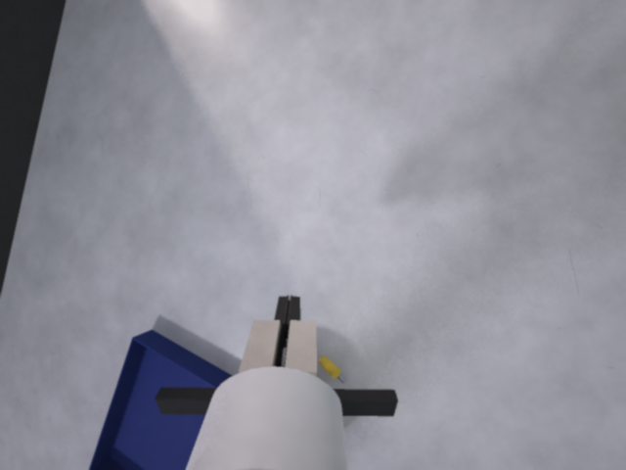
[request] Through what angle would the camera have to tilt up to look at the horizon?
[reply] approx. 77°
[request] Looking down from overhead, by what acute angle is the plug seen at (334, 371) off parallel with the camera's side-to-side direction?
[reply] approx. 39°
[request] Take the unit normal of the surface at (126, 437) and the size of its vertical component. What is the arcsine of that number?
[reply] approx. 90°
